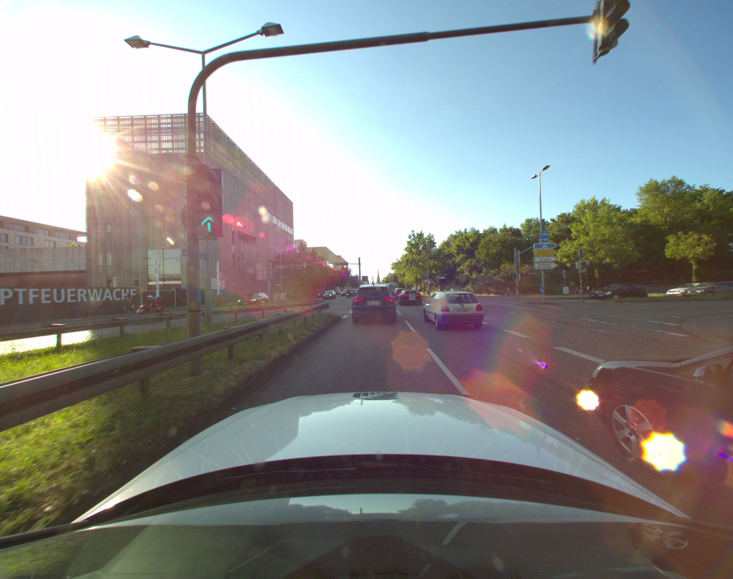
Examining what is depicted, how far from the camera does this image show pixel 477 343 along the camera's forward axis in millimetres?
7597

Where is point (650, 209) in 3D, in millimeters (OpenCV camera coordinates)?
(42580, -11830, 41927)

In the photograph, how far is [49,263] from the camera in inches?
1557

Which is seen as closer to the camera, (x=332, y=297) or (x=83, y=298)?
(x=83, y=298)

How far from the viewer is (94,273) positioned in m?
39.2

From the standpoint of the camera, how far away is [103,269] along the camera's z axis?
3916 cm

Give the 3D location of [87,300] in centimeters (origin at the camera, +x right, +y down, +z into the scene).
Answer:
(-2327, 103, 2246)

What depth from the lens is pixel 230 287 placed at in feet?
146

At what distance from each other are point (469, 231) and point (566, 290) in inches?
1243

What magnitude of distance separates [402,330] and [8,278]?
6606 centimetres

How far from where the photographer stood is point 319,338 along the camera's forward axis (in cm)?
887

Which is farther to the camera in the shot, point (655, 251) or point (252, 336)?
point (655, 251)

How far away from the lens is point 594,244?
33233 mm

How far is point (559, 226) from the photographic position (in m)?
47.5

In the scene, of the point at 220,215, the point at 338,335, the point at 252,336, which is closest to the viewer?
the point at 220,215

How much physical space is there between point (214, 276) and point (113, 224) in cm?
1567

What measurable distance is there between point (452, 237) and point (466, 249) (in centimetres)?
941

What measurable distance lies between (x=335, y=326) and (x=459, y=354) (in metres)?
6.48

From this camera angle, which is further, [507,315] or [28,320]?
[28,320]

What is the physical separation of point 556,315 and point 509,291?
90.7 feet

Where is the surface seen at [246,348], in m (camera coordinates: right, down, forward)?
(-2.83, 1.35, 6.22)

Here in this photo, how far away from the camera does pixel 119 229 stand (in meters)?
39.1

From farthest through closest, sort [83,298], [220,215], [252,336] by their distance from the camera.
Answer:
[83,298] > [252,336] > [220,215]
